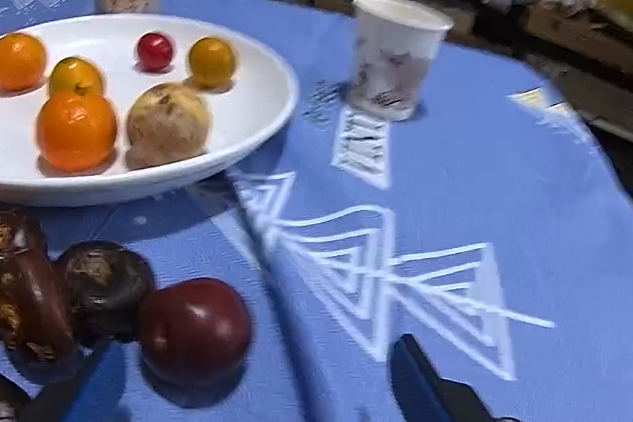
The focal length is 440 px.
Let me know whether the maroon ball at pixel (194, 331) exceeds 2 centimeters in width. yep
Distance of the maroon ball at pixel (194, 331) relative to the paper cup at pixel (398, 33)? Taking depth into account, the paper cup at pixel (398, 33) and the maroon ball at pixel (194, 331) are 24.8 centimeters apart.
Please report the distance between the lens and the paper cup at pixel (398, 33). From the lens, the paper cup at pixel (398, 33) is about 27.7 centimeters away.
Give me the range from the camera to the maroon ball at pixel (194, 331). The z-distance from the camera to the maroon ball at pixel (194, 331) is 13.6 centimeters.
